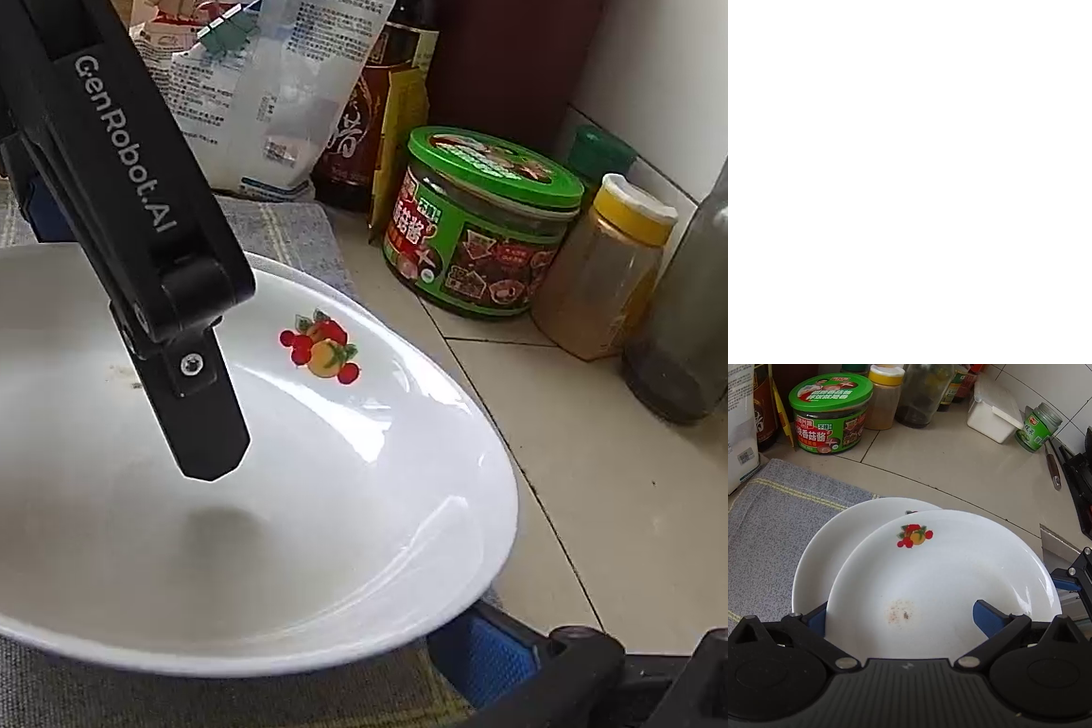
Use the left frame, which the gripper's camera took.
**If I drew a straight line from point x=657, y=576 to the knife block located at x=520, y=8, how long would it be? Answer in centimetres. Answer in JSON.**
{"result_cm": 33.9}

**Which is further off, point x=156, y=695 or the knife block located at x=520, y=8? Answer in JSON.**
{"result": "knife block located at x=520, y=8"}

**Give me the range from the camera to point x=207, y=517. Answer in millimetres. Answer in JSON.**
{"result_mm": 164}

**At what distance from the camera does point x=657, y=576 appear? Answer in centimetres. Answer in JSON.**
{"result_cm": 28.0}

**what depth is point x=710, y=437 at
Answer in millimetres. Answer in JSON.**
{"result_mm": 386}

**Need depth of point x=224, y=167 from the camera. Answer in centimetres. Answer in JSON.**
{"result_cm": 40.8}

